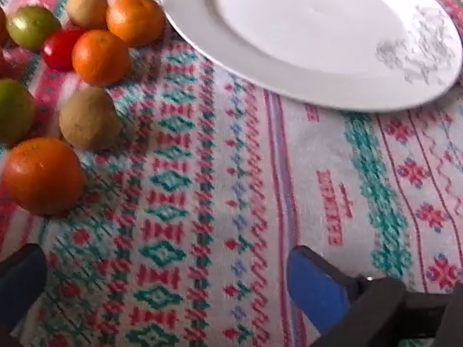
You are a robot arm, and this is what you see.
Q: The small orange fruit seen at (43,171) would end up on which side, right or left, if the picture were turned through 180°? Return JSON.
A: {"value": "right"}
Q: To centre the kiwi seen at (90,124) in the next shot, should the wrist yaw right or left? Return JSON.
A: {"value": "left"}
